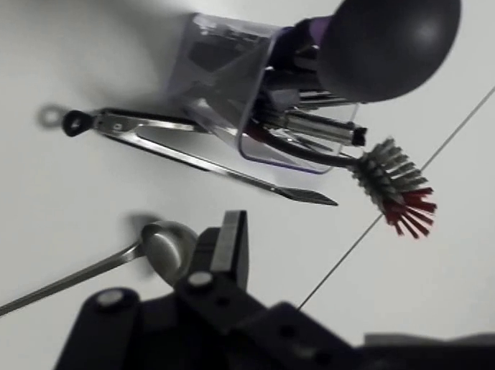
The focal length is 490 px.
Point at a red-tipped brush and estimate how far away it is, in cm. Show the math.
Position in the image: (388, 175)
Endpoints: (377, 207), (421, 176)
Span in pixels = sqrt((421 - 377)^2 + (207 - 176)^2) = 54 px
True span ≈ 4.2 cm
Depth = focal length * true span / span in pixels = 490 * 4.2 / 54 = 38.1 cm
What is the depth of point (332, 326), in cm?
77.8
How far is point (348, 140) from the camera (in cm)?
38.3
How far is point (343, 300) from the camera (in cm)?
77.3
